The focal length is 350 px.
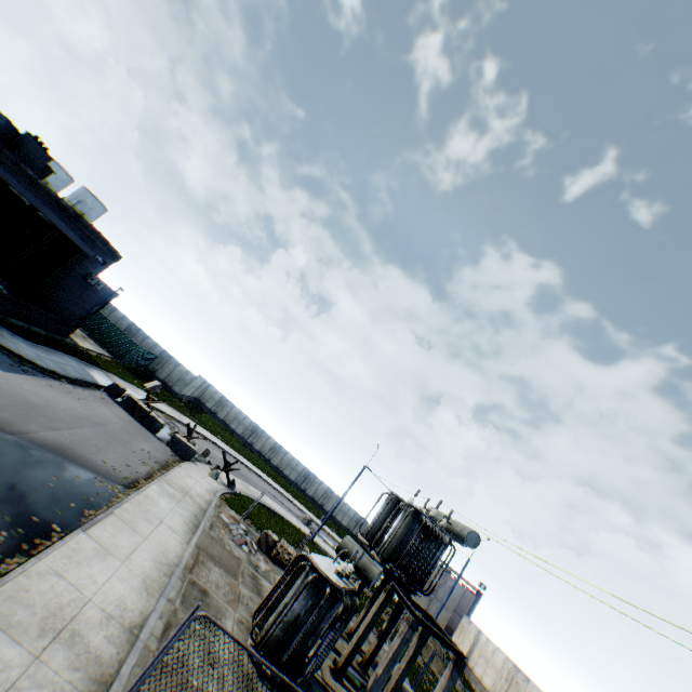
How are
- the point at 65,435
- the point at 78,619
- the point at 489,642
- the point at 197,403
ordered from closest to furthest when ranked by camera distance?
the point at 78,619 < the point at 65,435 < the point at 489,642 < the point at 197,403

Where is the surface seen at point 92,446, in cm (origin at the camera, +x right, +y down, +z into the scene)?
(-1056, 417, 1441)

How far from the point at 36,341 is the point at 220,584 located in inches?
719

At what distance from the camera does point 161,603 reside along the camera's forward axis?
9023 mm

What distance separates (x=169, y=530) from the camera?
1266cm

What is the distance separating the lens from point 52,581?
23.5 ft

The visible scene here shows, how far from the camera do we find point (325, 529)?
4141 centimetres

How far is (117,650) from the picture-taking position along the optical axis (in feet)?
22.7

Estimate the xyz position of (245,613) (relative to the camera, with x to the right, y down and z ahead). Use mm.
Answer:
(-3385, 9058, 11711)

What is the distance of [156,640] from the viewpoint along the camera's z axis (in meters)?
7.86

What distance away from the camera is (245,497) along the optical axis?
24281 millimetres

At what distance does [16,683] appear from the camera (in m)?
5.18

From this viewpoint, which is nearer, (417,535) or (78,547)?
(78,547)

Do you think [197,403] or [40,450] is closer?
[40,450]

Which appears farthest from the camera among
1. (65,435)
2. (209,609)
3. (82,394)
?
(82,394)

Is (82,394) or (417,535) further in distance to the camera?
(82,394)

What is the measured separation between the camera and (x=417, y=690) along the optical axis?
59.0 ft

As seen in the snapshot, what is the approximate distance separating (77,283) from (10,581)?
23.7 m

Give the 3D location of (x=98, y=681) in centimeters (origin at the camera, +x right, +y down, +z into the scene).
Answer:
(-437, 593, 611)

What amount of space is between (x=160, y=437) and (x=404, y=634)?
1880cm

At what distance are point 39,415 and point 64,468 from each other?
3339mm

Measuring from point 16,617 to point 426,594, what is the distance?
1459cm

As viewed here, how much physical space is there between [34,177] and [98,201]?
3178cm
